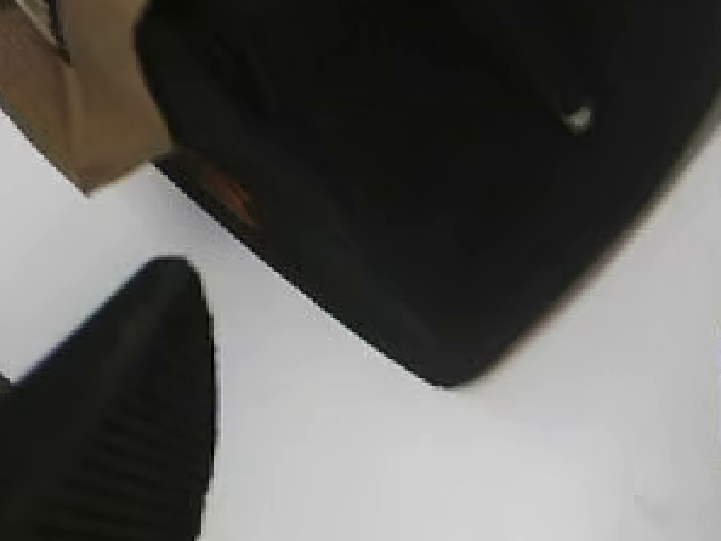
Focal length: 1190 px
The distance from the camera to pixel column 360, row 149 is 290 millimetres.
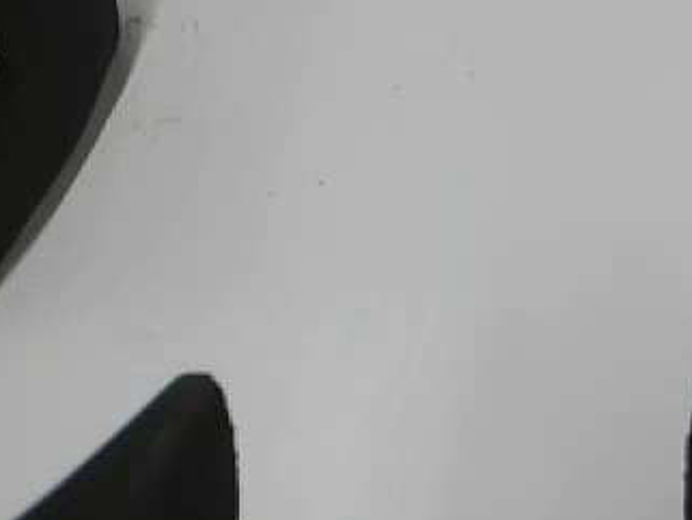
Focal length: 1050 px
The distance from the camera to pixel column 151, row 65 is 468 millimetres.
